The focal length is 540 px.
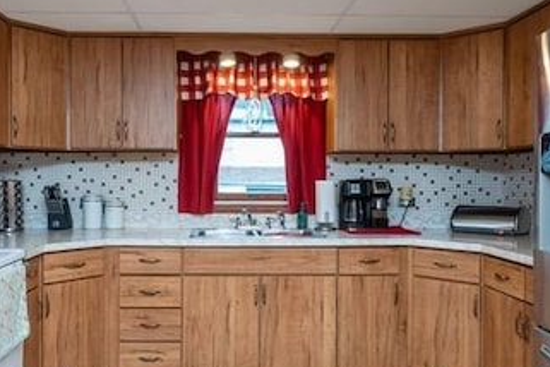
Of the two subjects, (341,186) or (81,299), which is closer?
(81,299)

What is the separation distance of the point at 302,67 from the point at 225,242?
133 cm

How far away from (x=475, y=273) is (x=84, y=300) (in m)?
2.06

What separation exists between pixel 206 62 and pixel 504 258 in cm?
209

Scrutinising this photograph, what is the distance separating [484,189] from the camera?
149 inches

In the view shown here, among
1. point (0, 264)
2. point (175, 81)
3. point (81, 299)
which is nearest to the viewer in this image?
point (0, 264)

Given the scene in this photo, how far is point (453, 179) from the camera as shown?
380 cm

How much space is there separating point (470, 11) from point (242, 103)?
1504 millimetres

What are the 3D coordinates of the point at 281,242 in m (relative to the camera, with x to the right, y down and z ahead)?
(0.03, 0.33, 3.06)

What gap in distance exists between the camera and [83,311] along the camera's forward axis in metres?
2.83

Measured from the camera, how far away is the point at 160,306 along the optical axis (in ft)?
9.83

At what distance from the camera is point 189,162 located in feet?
11.8

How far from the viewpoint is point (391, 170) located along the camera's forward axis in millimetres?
3775

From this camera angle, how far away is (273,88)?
3593 mm

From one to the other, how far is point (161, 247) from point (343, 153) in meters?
1.40

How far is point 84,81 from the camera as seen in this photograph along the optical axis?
3236 millimetres

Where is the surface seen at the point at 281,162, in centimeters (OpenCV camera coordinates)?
(4, -15, 376)

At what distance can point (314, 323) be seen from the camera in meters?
3.09

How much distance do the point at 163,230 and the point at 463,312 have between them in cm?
183

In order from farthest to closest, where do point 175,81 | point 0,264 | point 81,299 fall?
point 175,81, point 81,299, point 0,264

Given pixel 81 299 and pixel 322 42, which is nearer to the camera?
pixel 81 299

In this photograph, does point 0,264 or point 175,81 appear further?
point 175,81

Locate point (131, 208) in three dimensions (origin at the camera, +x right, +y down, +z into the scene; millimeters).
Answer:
(-971, 166, 3559)
